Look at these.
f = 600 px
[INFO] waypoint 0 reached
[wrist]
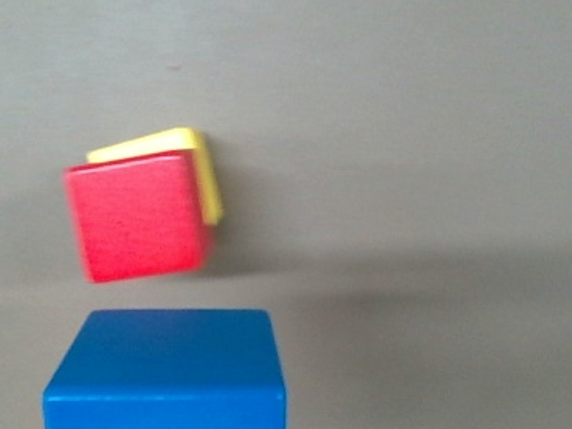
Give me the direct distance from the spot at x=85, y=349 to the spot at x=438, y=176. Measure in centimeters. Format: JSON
{"value_cm": 23.9}

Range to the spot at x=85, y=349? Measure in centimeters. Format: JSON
{"value_cm": 14.4}

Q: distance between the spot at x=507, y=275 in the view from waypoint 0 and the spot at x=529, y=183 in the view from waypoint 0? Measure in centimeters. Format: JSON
{"value_cm": 5.0}

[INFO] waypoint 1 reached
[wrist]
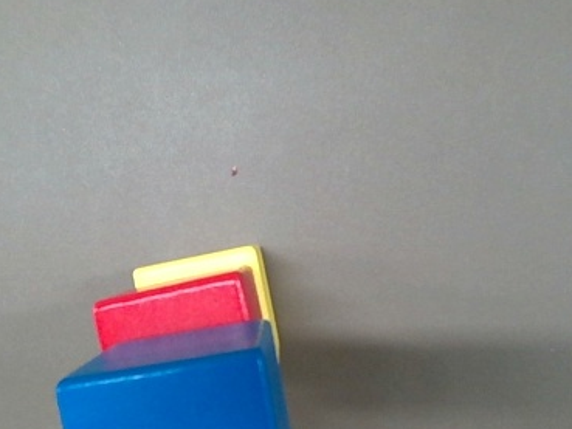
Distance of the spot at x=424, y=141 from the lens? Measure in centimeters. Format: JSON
{"value_cm": 27.8}

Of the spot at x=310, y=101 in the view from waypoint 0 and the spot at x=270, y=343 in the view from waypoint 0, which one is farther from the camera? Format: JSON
{"value": "spot at x=310, y=101 in the view from waypoint 0"}

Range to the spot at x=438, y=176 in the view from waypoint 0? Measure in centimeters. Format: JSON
{"value_cm": 33.7}

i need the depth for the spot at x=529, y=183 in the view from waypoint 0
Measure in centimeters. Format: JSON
{"value_cm": 33.7}

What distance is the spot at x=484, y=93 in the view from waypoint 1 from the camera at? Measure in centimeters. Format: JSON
{"value_cm": 27.9}

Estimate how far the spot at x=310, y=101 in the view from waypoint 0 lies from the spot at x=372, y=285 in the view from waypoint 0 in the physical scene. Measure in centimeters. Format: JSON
{"value_cm": 10.7}

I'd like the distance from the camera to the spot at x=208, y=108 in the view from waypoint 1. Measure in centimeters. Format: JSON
{"value_cm": 28.0}

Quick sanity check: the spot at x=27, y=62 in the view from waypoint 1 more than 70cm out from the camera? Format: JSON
{"value": false}

